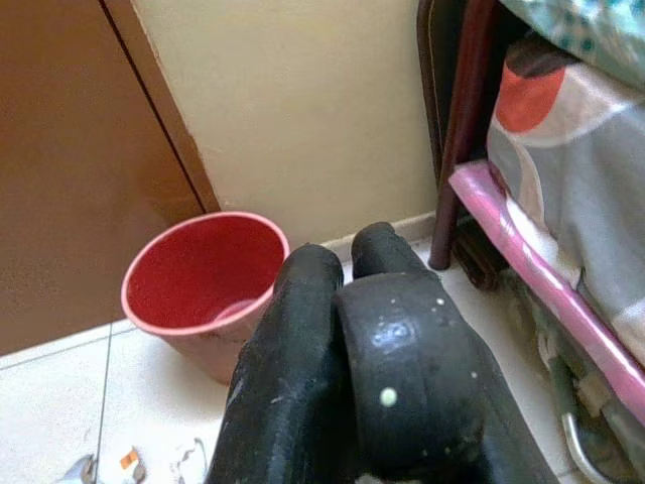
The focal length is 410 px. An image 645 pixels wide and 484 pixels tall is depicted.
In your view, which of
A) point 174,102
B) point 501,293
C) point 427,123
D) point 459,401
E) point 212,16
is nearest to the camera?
point 459,401

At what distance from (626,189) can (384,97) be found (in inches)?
17.00

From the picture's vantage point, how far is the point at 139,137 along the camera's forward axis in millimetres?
701

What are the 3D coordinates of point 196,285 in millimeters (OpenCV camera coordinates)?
(-265, 105, 876)

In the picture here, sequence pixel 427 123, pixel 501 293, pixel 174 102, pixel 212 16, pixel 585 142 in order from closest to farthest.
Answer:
1. pixel 585 142
2. pixel 212 16
3. pixel 174 102
4. pixel 427 123
5. pixel 501 293

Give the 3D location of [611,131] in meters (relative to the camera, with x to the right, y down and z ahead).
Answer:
(0.306, -0.110, 0.440)

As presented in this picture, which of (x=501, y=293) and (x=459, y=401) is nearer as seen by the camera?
(x=459, y=401)

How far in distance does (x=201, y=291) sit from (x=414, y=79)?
60.2 centimetres

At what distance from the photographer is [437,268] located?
0.999 meters

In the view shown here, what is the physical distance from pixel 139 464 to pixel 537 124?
87.2cm

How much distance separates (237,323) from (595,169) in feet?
1.740

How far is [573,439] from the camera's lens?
0.661 metres

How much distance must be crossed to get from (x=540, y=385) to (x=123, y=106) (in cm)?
88.5

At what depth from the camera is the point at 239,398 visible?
0.219 ft

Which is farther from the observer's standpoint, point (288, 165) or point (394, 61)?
point (288, 165)

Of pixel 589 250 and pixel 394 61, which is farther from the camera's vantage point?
pixel 394 61

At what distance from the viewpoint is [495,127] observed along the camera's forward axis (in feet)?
2.080

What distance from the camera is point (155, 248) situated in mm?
785

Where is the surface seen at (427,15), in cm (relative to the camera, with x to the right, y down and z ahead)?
(15.9, -33.1, 62.6)

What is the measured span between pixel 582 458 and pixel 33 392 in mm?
1077

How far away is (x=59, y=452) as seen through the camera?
828 millimetres

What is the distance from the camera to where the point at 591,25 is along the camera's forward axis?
0.437 m

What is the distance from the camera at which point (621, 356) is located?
47.2 cm
